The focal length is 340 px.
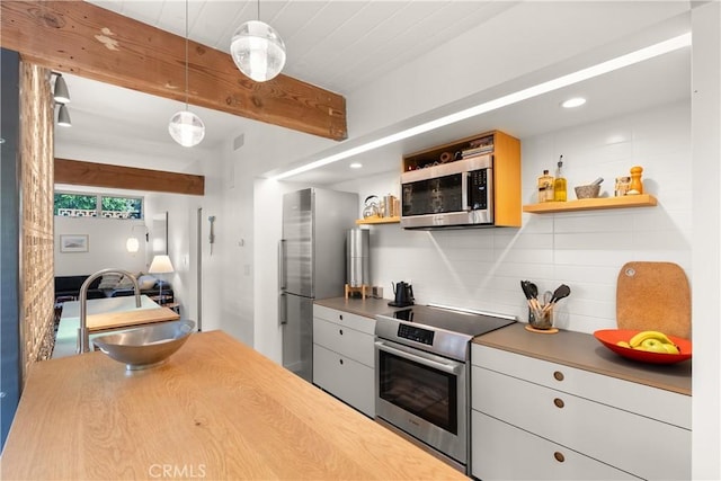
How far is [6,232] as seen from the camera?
1.33 meters

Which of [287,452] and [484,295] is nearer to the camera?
[287,452]

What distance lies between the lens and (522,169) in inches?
91.3

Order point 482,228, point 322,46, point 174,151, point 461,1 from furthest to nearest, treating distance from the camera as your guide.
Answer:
1. point 174,151
2. point 482,228
3. point 322,46
4. point 461,1

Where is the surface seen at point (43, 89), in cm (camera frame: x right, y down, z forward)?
(-214, -102, 229)

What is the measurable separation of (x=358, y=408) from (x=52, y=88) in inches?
140

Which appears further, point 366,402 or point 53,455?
point 366,402

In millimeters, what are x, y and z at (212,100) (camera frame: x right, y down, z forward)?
(-793, -747, 1810)

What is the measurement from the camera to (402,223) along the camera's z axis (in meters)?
2.60

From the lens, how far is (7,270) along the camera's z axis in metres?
1.33

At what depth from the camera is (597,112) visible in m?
1.85

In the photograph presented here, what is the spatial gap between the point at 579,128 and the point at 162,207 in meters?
7.88

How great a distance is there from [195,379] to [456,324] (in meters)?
1.57

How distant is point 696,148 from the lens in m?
1.11

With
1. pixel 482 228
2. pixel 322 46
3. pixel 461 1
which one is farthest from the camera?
pixel 482 228

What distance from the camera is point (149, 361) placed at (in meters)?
1.40

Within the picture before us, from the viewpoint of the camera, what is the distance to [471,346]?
76.0 inches

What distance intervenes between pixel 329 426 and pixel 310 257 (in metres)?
2.27

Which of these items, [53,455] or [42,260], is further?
[42,260]

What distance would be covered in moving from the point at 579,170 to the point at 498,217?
555 mm

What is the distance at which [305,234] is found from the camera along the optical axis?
128 inches

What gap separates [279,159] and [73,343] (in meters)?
2.22

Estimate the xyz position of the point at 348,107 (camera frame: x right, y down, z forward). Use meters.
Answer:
(-0.08, -0.94, 2.40)
